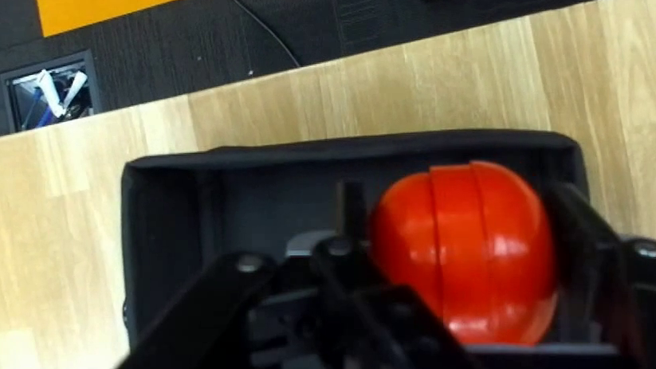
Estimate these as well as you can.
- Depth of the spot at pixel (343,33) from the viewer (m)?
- approximately 1.001 meters
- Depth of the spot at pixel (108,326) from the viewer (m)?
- approximately 0.317 meters
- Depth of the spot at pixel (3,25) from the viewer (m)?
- approximately 1.207 meters
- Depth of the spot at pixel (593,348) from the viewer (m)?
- approximately 0.098 meters
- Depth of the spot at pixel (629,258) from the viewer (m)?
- approximately 0.119 meters
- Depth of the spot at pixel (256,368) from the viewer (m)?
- approximately 0.116 meters
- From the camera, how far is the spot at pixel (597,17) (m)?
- approximately 0.229 meters
